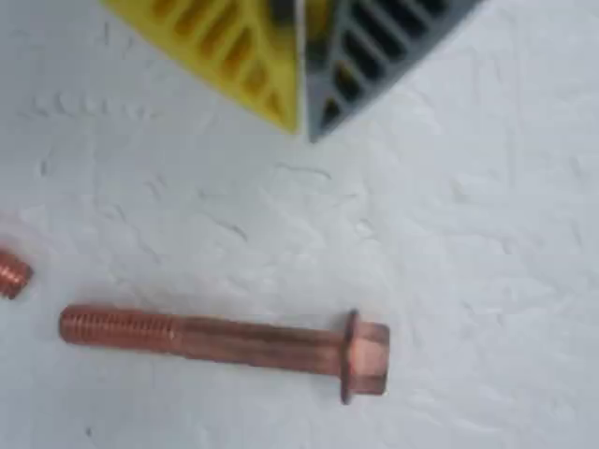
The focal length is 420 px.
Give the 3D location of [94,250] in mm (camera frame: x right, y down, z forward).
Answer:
(-81, 10, 168)

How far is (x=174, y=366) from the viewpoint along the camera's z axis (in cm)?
16.4

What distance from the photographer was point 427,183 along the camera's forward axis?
16.5 centimetres

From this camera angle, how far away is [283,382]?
0.529 ft

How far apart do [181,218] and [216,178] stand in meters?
0.02

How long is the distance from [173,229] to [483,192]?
0.12 metres

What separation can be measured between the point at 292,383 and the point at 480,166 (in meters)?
0.11

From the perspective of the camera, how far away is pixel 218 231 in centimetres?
16.7

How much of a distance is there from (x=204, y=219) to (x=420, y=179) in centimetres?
8.7

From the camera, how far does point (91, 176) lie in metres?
0.17

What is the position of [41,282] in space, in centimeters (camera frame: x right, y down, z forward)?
(-10.1, 2.2, 16.7)

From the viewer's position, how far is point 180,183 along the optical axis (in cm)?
17.0

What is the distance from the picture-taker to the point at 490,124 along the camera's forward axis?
16.7 centimetres

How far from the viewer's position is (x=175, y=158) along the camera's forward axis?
6.71 inches

